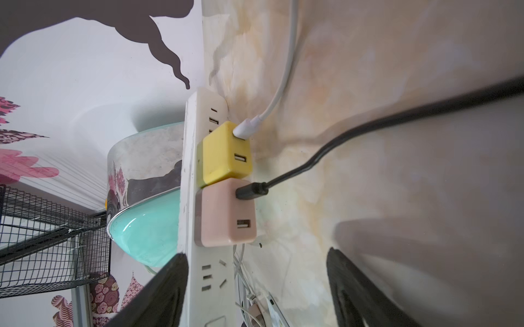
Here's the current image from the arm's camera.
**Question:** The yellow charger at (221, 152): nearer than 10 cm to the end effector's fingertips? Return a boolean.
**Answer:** True

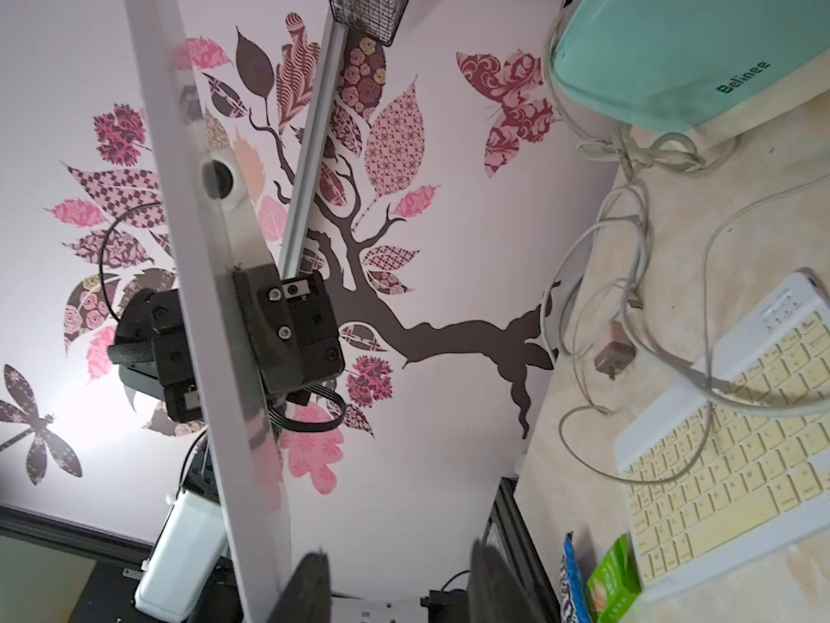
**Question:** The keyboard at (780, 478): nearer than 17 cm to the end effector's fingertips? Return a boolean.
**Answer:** False

